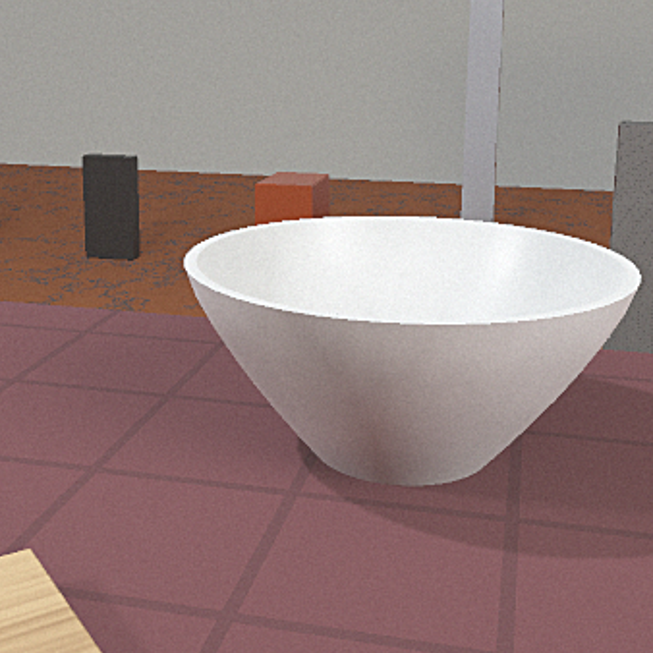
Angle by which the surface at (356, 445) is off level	52°
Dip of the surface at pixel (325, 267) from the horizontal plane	61°
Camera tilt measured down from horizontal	17°
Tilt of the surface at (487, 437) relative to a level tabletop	53°
